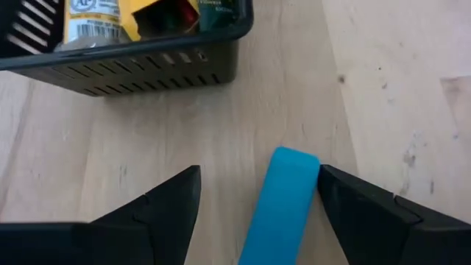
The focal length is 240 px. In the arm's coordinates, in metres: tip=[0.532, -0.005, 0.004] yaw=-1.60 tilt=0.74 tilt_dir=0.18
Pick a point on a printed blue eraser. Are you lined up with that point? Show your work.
Printed blue eraser: pixel (275, 232)
Where the gripper would land if lowered vertically: (259, 173)
Offset right in the image ≈ 0.007 m
Offset up in the image ≈ -0.025 m
Image right, in the arm's axes = (cos(yaw), sin(yaw)) = (cos(-1.60), sin(-1.60)) = (-0.029, -1.000)
Image up, in the arm's axes = (-sin(yaw), cos(yaw)) = (1.000, -0.029)
Move = offset right · image right + offset up · image up = 0.007 · (-0.029, -1.000) + (-0.025) · (1.000, -0.029) = (-0.025, -0.006) m
Goal = tip + move = (0.532, -0.005) + (-0.025, -0.006) = (0.507, -0.011) m
Length of the move = √((-0.025)² + (-0.006)²) = 0.026 m
Lined up (within 0.02 m)? 0.026 ≥ 0.02, so no
